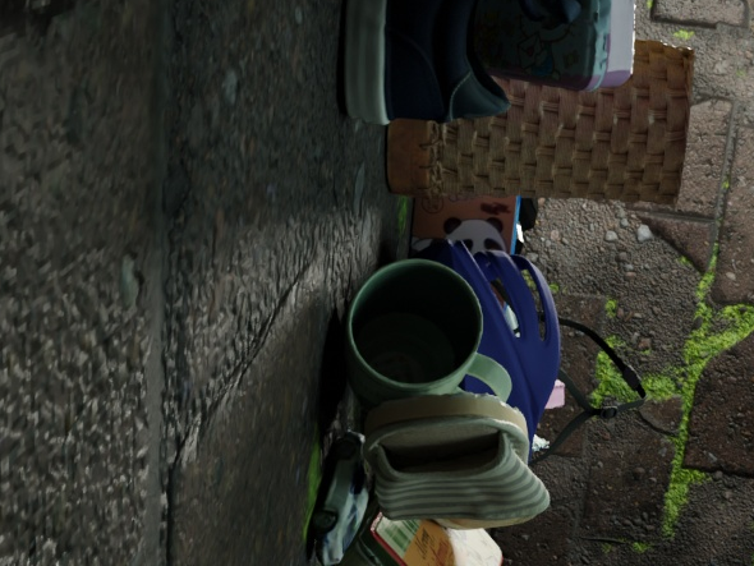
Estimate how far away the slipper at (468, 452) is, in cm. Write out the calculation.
Edges: (373, 491), (548, 491)
Real span parallel to the image plane ~ 11.7 cm
Span in the image = 548 - 373 = 175 px
Focal length ~ 1170 px
Depth = focal length * real span / span in the image = 1170 * 11.7 / 175 = 78.2 cm
